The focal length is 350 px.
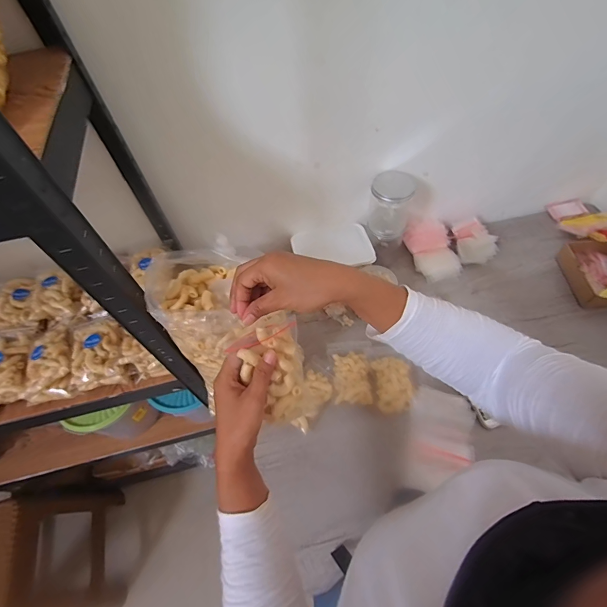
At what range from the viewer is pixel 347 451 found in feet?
2.21

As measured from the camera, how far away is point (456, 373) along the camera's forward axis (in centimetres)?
40.1

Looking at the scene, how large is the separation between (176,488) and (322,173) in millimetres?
1430

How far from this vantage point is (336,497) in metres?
0.64

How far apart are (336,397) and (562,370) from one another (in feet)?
1.45

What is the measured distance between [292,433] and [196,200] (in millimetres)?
513

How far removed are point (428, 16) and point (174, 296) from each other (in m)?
0.83

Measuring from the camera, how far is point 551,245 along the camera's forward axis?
3.021 ft

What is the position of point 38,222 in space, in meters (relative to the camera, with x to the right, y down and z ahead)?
(-0.248, -0.076, 0.324)

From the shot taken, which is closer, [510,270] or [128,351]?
[128,351]

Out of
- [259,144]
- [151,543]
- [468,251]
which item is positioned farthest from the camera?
[151,543]

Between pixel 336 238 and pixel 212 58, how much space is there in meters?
0.43

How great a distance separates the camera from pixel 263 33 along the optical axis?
0.53 metres

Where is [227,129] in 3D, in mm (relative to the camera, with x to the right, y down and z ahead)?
(-141, -320, 635)

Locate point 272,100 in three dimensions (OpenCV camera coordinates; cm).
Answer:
(-5.5, -35.5, 60.4)

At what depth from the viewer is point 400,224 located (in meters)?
0.83

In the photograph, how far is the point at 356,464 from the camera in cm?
66.1

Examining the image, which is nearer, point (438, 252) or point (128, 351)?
point (128, 351)

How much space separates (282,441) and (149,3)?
746 millimetres

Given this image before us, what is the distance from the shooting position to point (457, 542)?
25.6 cm

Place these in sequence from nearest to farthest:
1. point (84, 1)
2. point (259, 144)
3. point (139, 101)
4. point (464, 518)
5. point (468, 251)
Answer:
1. point (464, 518)
2. point (84, 1)
3. point (139, 101)
4. point (259, 144)
5. point (468, 251)

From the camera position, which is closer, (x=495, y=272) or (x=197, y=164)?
(x=197, y=164)

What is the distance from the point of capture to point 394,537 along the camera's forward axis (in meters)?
0.29
